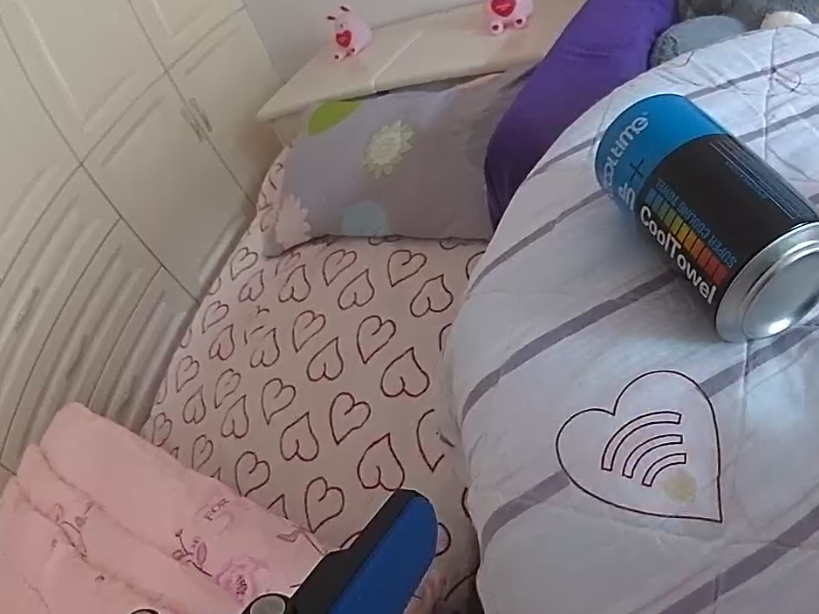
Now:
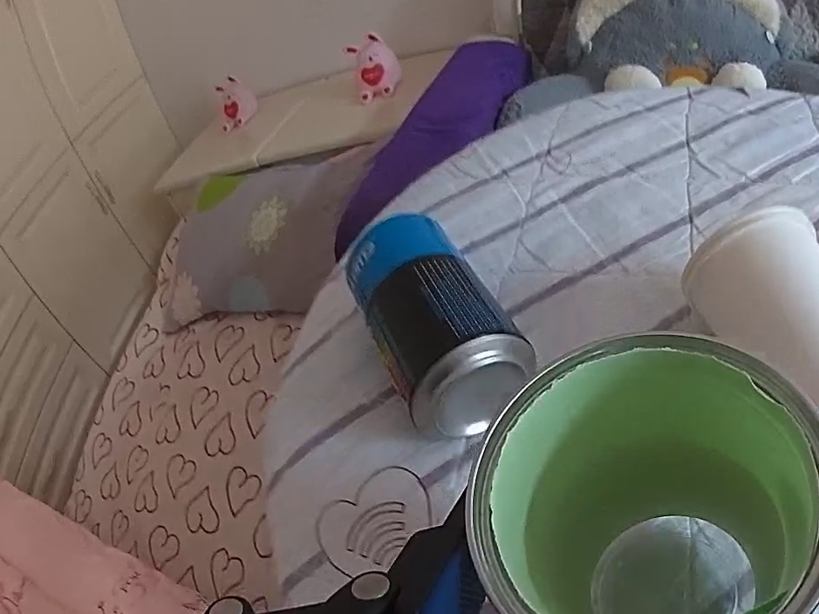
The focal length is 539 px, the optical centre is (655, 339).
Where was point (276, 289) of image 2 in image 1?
[397, 213]
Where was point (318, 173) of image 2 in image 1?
[448, 99]
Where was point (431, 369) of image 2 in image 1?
[760, 251]
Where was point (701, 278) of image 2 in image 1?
out of view
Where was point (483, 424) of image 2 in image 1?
[782, 324]
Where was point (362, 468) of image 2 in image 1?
[617, 372]
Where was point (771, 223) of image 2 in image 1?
out of view
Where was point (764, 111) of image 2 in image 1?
out of view
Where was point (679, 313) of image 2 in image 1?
out of view
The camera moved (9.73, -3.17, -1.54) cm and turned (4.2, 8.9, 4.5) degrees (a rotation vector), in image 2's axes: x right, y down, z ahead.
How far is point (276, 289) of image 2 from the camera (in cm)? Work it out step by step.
In image 1: (397, 213)
Lens distortion: too large to triangulate
Depth by eye: about 84.6 cm
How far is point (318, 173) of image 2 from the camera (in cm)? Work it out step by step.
In image 1: (448, 99)
Lens distortion: too large to triangulate
Depth by eye: about 87.5 cm
